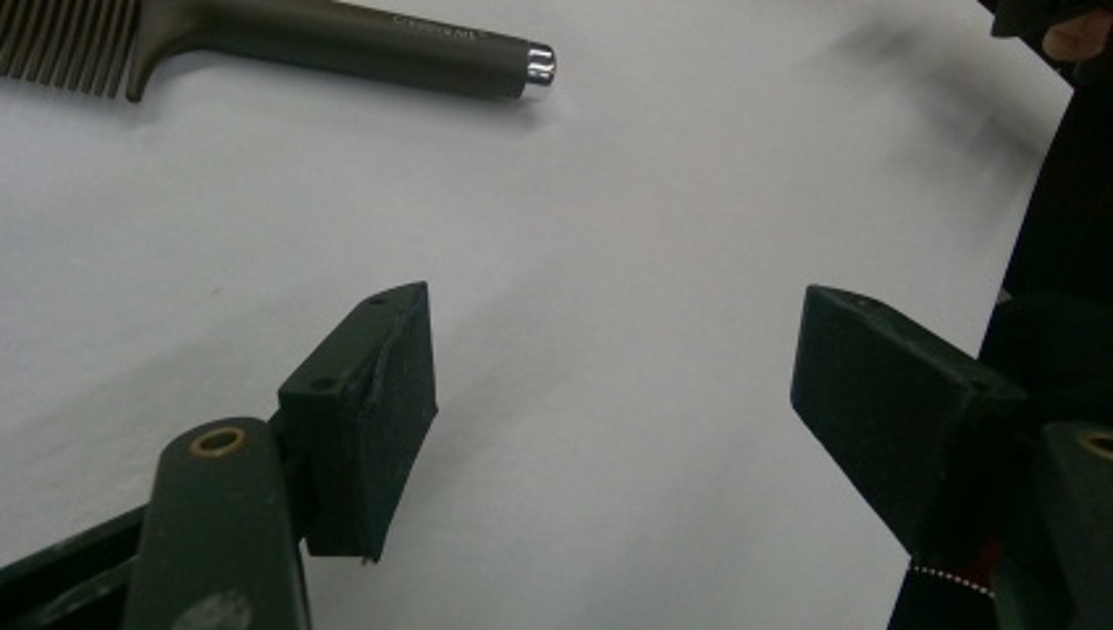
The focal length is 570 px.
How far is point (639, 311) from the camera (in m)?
0.18
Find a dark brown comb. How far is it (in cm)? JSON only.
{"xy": [66, 38], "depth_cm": 14.0}
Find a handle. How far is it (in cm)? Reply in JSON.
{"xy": [311, 32], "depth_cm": 16.3}
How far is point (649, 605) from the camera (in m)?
0.14
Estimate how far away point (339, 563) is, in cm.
11.8
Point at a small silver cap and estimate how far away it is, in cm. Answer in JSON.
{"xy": [542, 59], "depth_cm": 18.6}
